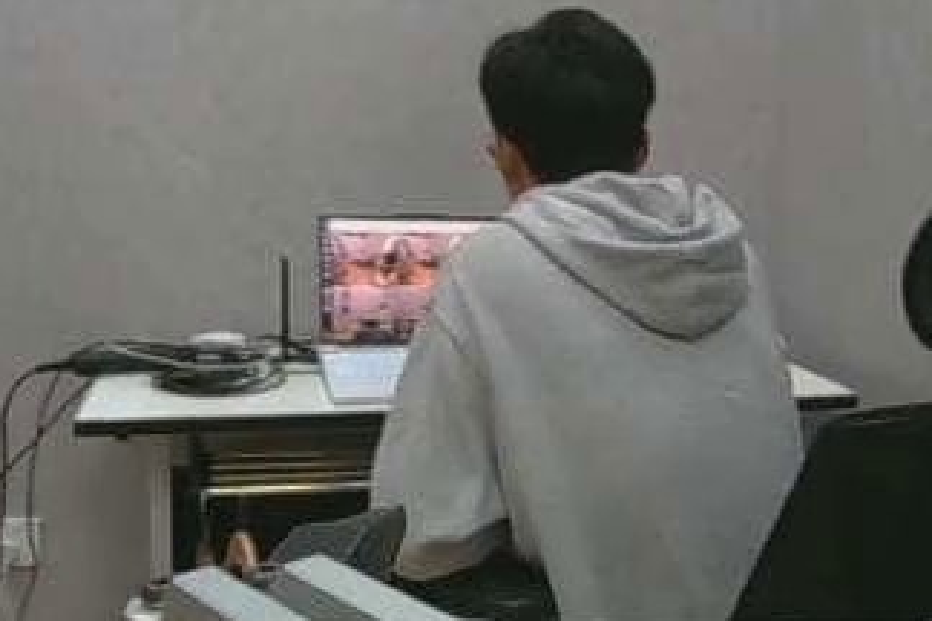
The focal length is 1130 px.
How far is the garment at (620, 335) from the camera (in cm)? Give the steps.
True size ≈ 42.2 cm
Endpoints: (553, 589), (663, 178)
Size in pixels = √((663 - 553)² + (589 - 178)²) = 425 px
Depth = focal length · true size / size in pixels = 1130 · 42.2 / 425 = 112.2 cm
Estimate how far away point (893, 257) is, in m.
1.896
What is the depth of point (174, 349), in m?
1.820
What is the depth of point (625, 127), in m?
1.232
